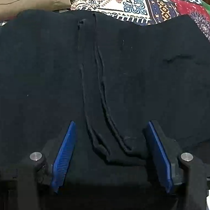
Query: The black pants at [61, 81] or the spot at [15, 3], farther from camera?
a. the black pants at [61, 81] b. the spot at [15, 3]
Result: b.
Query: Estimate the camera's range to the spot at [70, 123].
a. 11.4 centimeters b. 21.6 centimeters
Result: a.
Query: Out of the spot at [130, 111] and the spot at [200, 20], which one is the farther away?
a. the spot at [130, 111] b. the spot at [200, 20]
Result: b.
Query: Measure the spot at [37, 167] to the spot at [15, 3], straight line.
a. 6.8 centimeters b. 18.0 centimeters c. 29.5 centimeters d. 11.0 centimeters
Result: c.
